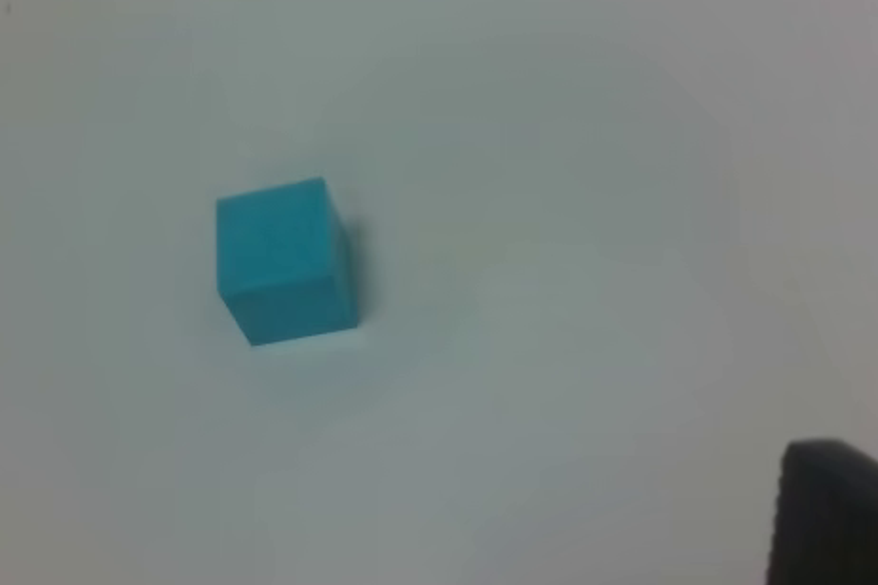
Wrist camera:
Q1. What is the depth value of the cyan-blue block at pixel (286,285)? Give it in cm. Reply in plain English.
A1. 36.4 cm, roughly.

